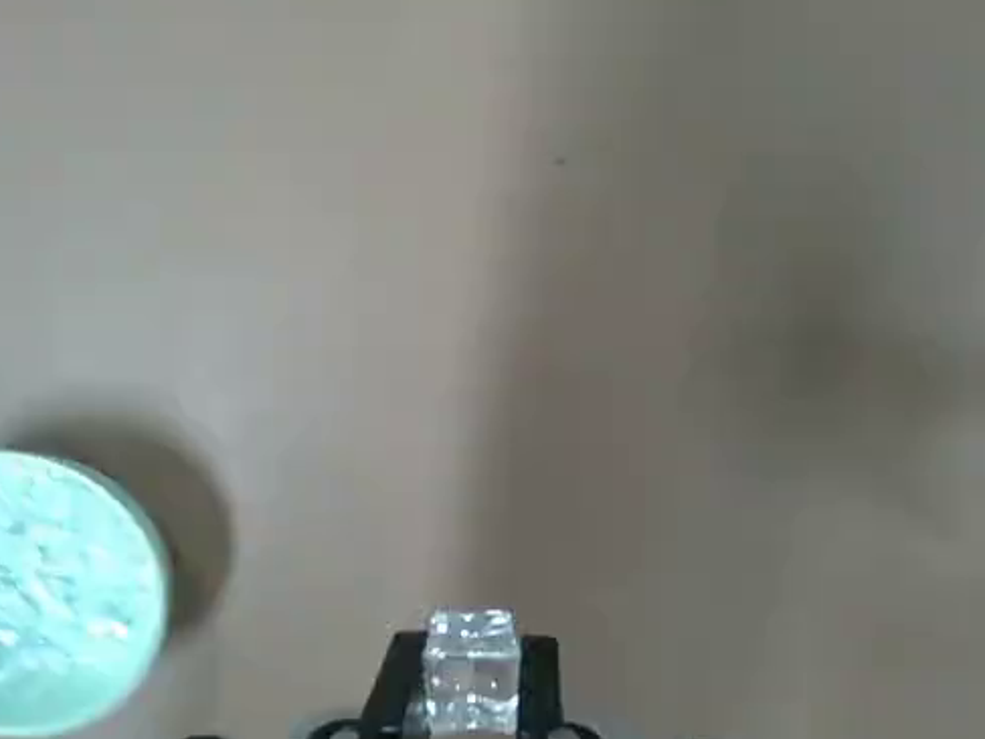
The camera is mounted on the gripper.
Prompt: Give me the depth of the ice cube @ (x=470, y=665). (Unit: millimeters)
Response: 131 millimeters

